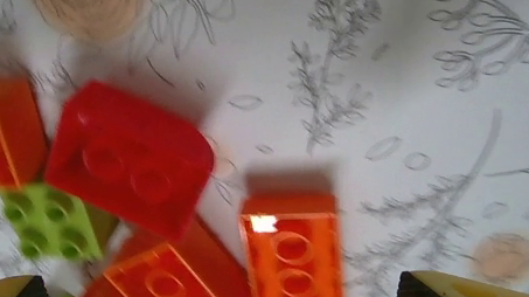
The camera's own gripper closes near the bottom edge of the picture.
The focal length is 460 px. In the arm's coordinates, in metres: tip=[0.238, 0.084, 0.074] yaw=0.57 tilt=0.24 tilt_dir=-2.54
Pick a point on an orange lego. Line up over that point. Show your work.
Orange lego: pixel (187, 284)
Where the gripper would land: (266, 146)
Error right in the picture: about -0.023 m
Error up in the picture: about -0.043 m
Picture right, in the arm's axes = (cos(yaw), sin(yaw)) = (cos(0.57), sin(0.57)) = (0.842, 0.540)
Picture up, in the arm's axes = (-sin(yaw), cos(yaw)) = (-0.540, 0.842)
Move = error right * picture right + error up * picture up = -0.023 * (0.842, 0.540) + (-0.043) * (-0.540, 0.842) = (0.004, -0.049) m
Goal = tip + move = (0.238, 0.084) + (0.004, -0.049) = (0.242, 0.035) m
Distance to move = sqrt(0.004^2 + (-0.049)^2) = 0.049 m
Lined up to begin with (within 0.02 m)? 0.049 >= 0.02, so no
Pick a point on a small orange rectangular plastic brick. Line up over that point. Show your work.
Small orange rectangular plastic brick: pixel (289, 230)
Where the gripper would land: (266, 146)
Error right in the picture: about 0.009 m
Error up in the picture: about -0.023 m
Picture right, in the arm's axes = (cos(yaw), sin(yaw)) = (cos(0.57), sin(0.57)) = (0.842, 0.540)
Picture up, in the arm's axes = (-sin(yaw), cos(yaw)) = (-0.540, 0.842)
Move = error right * picture right + error up * picture up = 0.009 * (0.842, 0.540) + (-0.023) * (-0.540, 0.842) = (0.020, -0.015) m
Goal = tip + move = (0.238, 0.084) + (0.020, -0.015) = (0.258, 0.069) m
Distance to move = sqrt(0.020^2 + (-0.015)^2) = 0.025 m
Lined up to begin with (within 0.02 m)? 0.025 >= 0.02, so no
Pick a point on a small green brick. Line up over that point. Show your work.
Small green brick: pixel (55, 225)
Where the gripper would land: (266, 146)
Error right in the picture: about -0.068 m
Error up in the picture: about -0.025 m
Picture right, in the arm's axes = (cos(yaw), sin(yaw)) = (cos(0.57), sin(0.57)) = (0.842, 0.540)
Picture up, in the arm's axes = (-sin(yaw), cos(yaw)) = (-0.540, 0.842)
Move = error right * picture right + error up * picture up = -0.068 * (0.842, 0.540) + (-0.025) * (-0.540, 0.842) = (-0.044, -0.058) m
Goal = tip + move = (0.238, 0.084) + (-0.044, -0.058) = (0.194, 0.026) m
Distance to move = sqrt((-0.044)^2 + (-0.058)^2) = 0.073 m
Lined up to begin with (within 0.02 m)? 0.073 >= 0.02, so no
